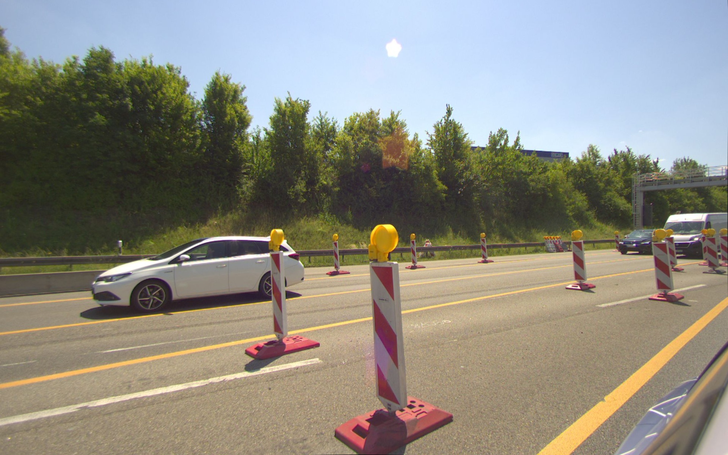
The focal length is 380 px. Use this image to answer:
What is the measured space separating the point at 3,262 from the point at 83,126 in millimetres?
9856

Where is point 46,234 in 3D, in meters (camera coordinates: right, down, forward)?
(-14.51, 0.49, 17.50)

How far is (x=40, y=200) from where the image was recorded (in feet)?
63.9

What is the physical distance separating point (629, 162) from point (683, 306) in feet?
191

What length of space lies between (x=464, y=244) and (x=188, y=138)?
61.9ft

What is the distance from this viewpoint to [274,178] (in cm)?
2723

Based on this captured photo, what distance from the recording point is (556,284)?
34.9 ft

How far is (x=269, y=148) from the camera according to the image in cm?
2863

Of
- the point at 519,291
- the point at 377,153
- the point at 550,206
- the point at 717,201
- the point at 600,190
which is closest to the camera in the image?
the point at 519,291

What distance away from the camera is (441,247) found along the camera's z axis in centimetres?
2382

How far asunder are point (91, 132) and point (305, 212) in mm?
12923

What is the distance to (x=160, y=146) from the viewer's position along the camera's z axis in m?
22.5

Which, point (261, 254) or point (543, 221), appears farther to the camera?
point (543, 221)

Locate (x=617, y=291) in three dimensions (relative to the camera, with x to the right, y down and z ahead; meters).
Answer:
(6.44, 1.63, 9.37)

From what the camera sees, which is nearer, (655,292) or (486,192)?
(655,292)

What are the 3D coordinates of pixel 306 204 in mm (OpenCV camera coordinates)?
(-3817, -1350, 27614)

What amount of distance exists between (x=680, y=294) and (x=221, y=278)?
10121 mm

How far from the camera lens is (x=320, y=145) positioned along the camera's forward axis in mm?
30695

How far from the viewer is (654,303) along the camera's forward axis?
783 centimetres

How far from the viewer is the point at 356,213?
29.0 meters

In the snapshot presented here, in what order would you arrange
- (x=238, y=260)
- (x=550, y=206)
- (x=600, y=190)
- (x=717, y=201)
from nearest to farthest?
(x=238, y=260) < (x=550, y=206) < (x=600, y=190) < (x=717, y=201)

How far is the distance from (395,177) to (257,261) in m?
21.9

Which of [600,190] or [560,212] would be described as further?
[600,190]
